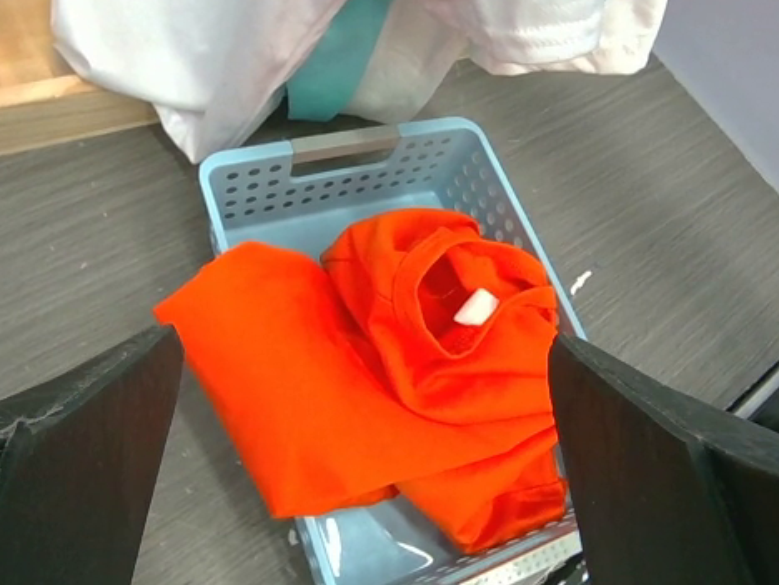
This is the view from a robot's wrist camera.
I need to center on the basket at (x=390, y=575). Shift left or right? right
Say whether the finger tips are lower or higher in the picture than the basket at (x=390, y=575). higher
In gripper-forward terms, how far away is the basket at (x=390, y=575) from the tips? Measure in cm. 2.9
